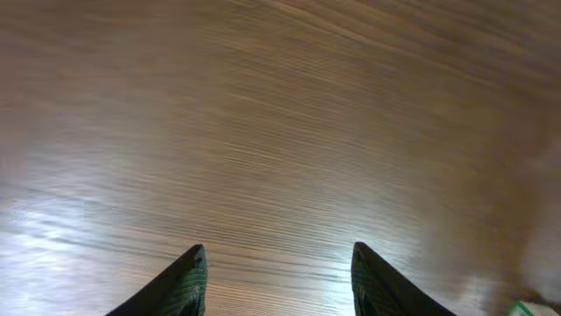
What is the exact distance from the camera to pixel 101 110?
6.06 inches

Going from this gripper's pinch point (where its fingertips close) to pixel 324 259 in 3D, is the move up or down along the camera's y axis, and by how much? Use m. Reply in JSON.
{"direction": "down", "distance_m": 0.036}

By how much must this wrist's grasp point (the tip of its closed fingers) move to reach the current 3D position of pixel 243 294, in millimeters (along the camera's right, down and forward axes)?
(-27, 64, 109)

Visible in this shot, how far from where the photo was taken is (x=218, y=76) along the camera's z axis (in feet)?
0.50

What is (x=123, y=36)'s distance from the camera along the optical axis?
0.14 meters

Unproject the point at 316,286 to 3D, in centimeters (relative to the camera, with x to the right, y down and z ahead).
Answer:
(2.5, 9.2, 20.5)

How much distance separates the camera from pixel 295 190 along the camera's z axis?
177 mm

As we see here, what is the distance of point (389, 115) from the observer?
0.538 feet

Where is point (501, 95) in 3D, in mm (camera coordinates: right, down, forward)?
(128, -37, 164)

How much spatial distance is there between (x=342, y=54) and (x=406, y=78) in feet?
0.13

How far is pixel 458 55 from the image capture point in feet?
0.51

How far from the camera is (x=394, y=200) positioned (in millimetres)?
184

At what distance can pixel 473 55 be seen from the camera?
155mm

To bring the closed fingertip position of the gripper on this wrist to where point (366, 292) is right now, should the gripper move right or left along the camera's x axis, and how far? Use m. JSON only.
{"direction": "right", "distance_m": 0.025}

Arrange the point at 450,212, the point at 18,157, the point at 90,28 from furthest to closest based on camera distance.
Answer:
1. the point at 450,212
2. the point at 18,157
3. the point at 90,28

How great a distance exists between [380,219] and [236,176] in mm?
99

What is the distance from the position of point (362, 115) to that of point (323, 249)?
0.308ft

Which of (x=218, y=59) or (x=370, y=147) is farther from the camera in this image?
(x=370, y=147)

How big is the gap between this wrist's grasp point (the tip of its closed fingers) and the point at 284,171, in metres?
0.08

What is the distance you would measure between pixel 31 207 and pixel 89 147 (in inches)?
2.27

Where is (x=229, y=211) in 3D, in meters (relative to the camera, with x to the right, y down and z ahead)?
(-0.033, 0.033, 0.180)

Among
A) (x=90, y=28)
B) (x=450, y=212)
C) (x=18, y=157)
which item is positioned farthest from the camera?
(x=450, y=212)

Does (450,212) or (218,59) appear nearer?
(218,59)

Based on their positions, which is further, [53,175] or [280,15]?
[53,175]

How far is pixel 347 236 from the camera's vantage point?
0.19m

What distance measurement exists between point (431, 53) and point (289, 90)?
8.0cm

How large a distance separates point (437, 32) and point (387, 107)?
0.05m
